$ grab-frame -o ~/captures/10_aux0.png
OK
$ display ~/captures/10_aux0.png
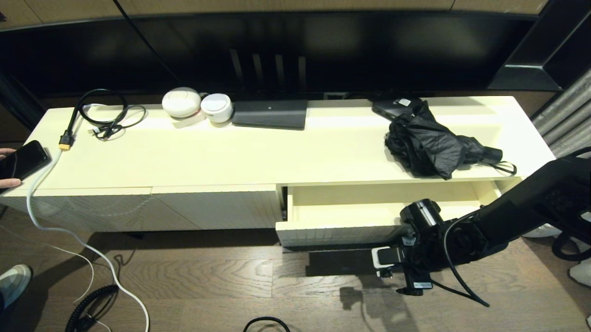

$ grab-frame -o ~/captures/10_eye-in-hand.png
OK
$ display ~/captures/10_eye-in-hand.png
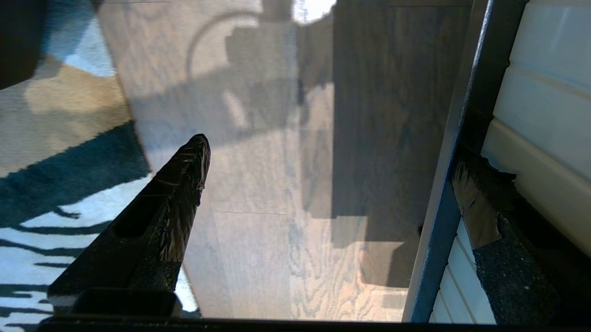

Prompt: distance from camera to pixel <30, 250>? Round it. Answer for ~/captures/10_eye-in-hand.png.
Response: around 58cm

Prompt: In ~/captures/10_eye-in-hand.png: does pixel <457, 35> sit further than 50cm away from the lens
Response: no

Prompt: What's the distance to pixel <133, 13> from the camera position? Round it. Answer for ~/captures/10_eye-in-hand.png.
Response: around 36cm

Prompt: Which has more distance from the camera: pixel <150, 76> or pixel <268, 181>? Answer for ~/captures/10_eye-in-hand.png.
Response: pixel <268, 181>

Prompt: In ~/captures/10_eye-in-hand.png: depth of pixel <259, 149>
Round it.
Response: around 44cm

